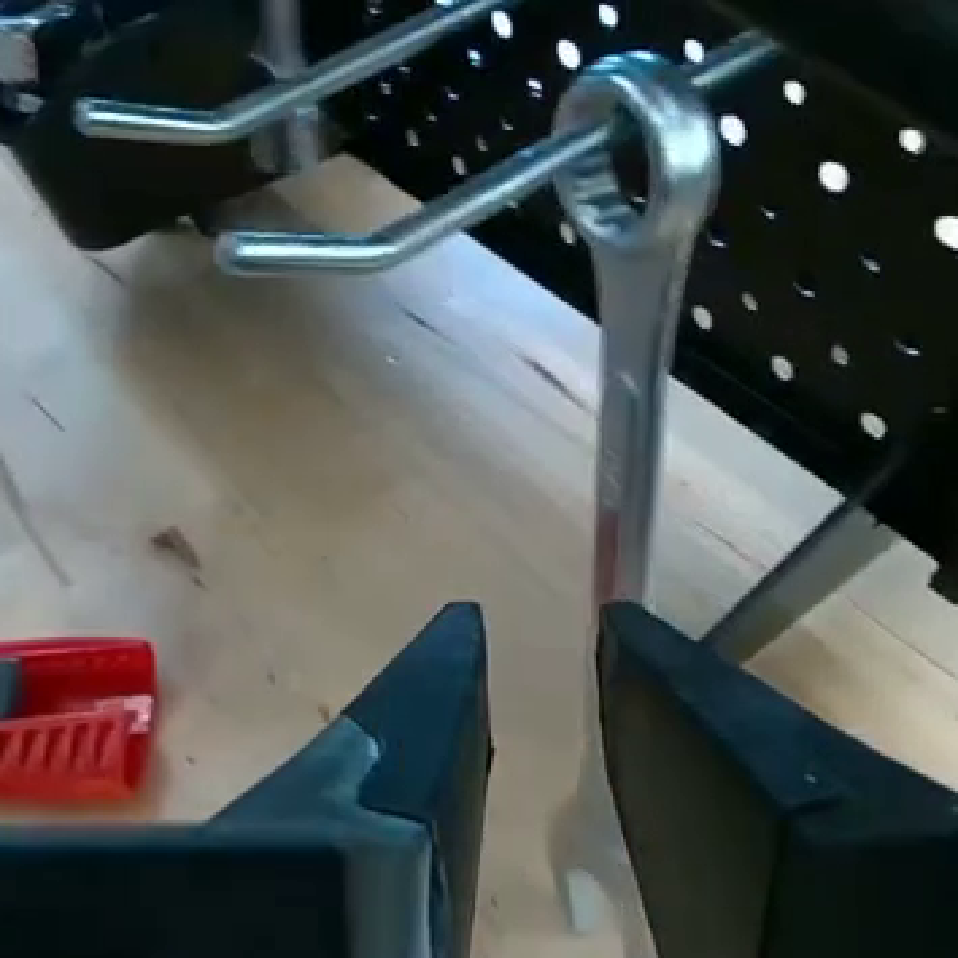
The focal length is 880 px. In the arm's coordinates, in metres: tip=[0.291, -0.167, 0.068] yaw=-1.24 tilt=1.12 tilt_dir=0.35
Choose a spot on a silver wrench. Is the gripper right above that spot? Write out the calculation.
Silver wrench: at (627, 406)
Going straight down, the gripper lands at: (528, 873)
Gap right in the picture ≈ 0.011 m
Gap up in the picture ≈ 0.025 m
Picture right, in the arm's axes = (cos(yaw), sin(yaw)) = (cos(-1.24), sin(-1.24)) = (0.325, -0.946)
Picture up, in the arm's axes = (-sin(yaw), cos(yaw)) = (0.946, 0.325)
Move = gap right × picture right + gap up × picture up = 0.011 × (0.325, -0.946) + 0.025 × (0.946, 0.325) = (0.027, -0.002) m
Target = tip + move = (0.291, -0.167) + (0.027, -0.002) = (0.318, -0.169) m
Length of the move = √(0.027² + (-0.002)²) = 0.027 m
Lined up (within 0.02 m)? 0.027 ≥ 0.02, so no
